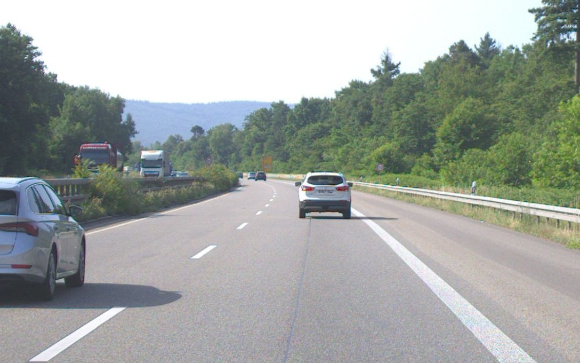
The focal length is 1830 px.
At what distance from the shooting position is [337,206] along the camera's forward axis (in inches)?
2401

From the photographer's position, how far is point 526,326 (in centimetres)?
1874

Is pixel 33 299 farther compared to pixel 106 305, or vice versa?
pixel 106 305

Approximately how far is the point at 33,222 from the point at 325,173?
42166mm

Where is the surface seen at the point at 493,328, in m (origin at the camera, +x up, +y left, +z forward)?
(-1.48, -2.06, 18.45)

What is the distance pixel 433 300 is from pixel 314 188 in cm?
3873

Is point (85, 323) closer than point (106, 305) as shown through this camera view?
Yes

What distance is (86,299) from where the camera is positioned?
22.3 meters

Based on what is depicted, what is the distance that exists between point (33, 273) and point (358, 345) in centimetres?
432

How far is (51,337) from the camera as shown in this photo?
56.6 ft

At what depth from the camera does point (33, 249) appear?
1936 centimetres

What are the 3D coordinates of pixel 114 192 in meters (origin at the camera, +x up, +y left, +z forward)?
(-0.37, 5.92, 62.08)

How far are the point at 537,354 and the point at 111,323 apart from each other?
189 inches

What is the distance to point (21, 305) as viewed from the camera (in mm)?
19155

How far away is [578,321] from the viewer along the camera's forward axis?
63.6ft

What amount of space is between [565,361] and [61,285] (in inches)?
297

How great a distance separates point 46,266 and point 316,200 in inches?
1622

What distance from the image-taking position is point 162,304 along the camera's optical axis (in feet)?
70.3

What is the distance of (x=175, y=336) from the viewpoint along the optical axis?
17.3 meters

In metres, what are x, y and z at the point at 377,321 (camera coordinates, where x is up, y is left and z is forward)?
(-1.45, -0.92, 19.08)
